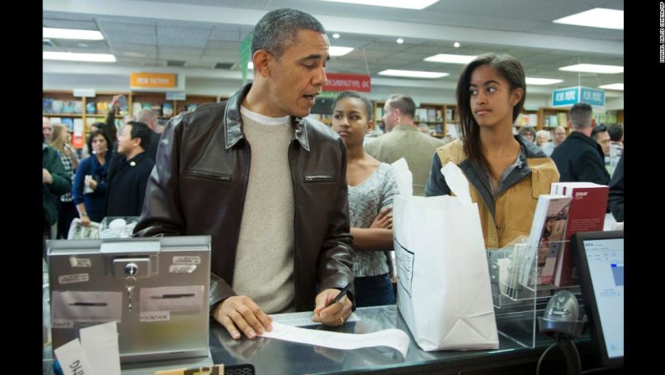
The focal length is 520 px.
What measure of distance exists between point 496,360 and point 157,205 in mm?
966

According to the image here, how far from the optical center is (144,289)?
94 centimetres

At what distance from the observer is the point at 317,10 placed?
6.56 meters

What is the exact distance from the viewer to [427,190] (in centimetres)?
187

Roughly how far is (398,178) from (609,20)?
20.3ft

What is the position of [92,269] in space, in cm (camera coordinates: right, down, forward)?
(-42, 15, 91)

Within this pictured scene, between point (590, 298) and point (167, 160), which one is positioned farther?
point (167, 160)

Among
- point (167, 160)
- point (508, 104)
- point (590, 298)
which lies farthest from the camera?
point (508, 104)

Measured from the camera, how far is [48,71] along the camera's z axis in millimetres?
10984

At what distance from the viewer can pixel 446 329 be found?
1.08m

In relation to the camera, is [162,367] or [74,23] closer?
[162,367]

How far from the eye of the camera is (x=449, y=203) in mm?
1126

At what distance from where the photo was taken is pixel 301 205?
1.54 meters

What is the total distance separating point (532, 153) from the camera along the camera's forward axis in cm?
181

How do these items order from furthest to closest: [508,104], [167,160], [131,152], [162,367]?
1. [131,152]
2. [508,104]
3. [167,160]
4. [162,367]

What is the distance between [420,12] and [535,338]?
20.0 feet

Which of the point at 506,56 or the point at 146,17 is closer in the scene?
the point at 506,56

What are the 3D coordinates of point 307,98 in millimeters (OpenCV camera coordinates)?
(-74, -266, 1546)

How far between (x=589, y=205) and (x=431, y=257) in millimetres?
454

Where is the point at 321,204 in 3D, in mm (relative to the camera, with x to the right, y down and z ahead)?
(-35, 51, 1579)

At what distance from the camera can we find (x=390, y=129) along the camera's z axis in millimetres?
4562

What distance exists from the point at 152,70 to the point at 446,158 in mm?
10760

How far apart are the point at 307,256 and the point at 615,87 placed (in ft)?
49.0
